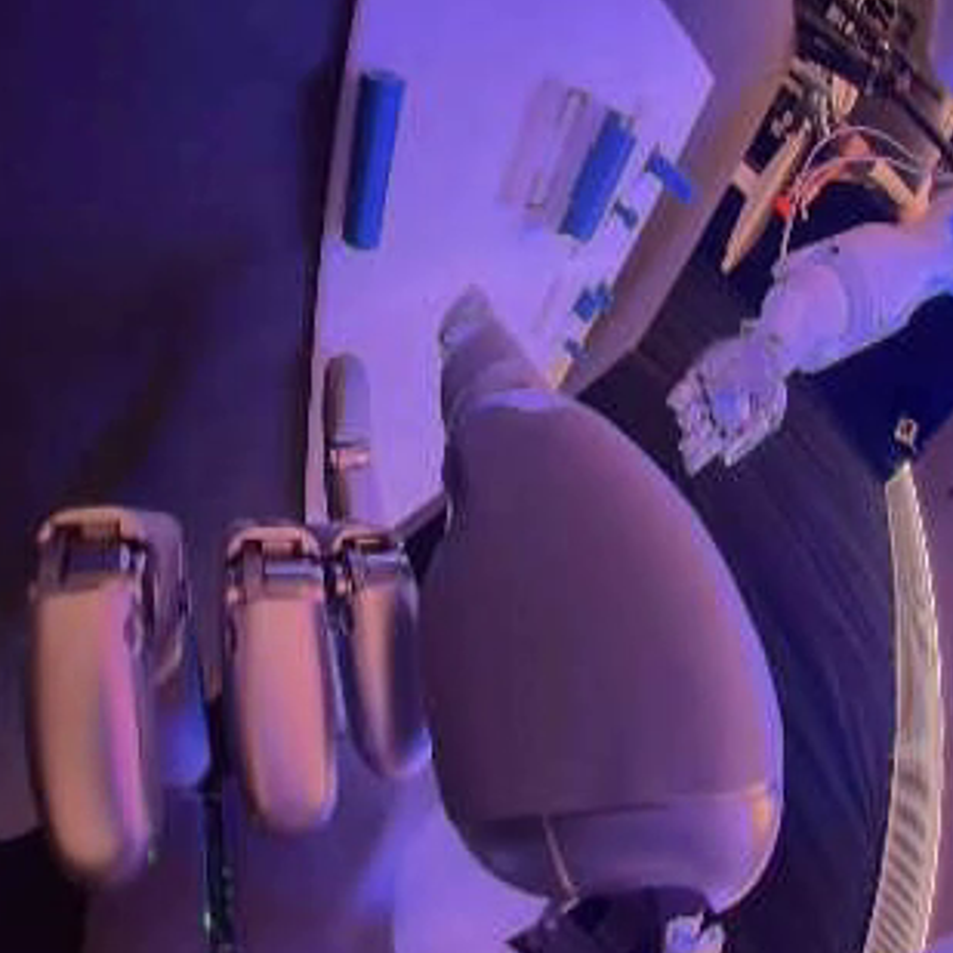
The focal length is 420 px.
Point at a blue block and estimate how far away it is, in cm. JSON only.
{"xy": [380, 97], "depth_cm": 10.1}
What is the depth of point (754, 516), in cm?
123.1
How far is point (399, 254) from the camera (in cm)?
17.5
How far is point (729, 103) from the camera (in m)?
0.327
